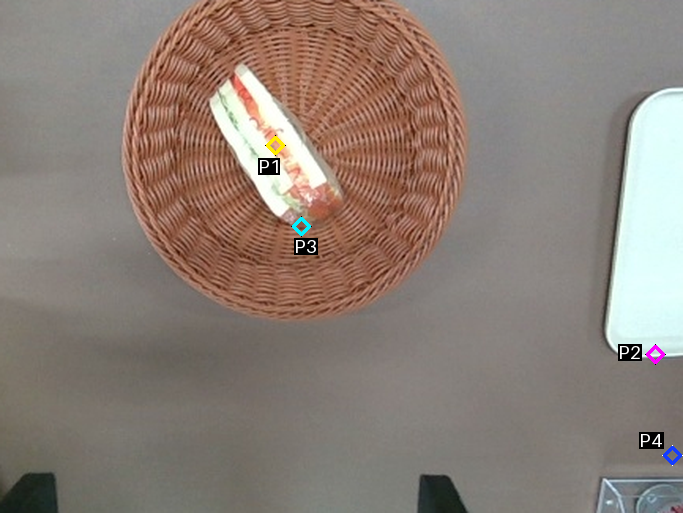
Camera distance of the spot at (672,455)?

approx. 698 millimetres

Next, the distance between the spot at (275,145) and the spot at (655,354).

approx. 457 millimetres

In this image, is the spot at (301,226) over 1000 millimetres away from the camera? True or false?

false

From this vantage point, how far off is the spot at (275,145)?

approx. 479 millimetres

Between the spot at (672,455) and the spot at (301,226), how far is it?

approx. 488 millimetres

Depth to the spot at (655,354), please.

approx. 657 millimetres

